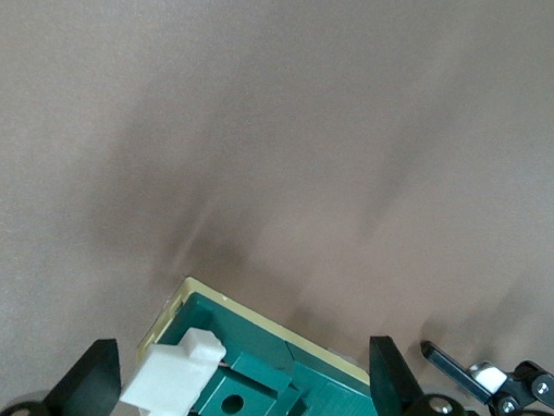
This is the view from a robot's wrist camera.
1. From where this photo was taken, how far away is the surface at (453, 351)?
[a] 26cm
[b] 39cm
[c] 58cm
[d] 86cm
[a] 26cm
2. Let me know the depth of the load switch near (250, 390).
[a] 5cm
[b] 8cm
[c] 11cm
[d] 16cm
[d] 16cm
3. Compute the depth difference, the surface at (474, 307) minus the white lever near (173, 386).
[a] 10cm
[b] 5cm
[c] 3cm
[d] 20cm
[a] 10cm
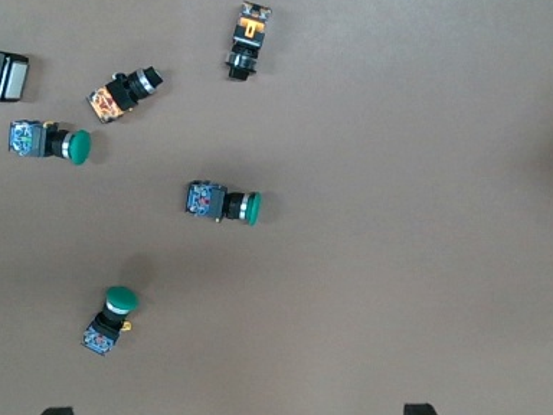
4. From where this photo was taken, how far away is the surface at (91, 286)?
[a] 257cm
[b] 163cm
[c] 66cm
[d] 104cm
[c] 66cm
5. Let me know the depth of the surface at (288, 19).
[a] 36cm
[b] 59cm
[c] 95cm
[d] 154cm
[b] 59cm
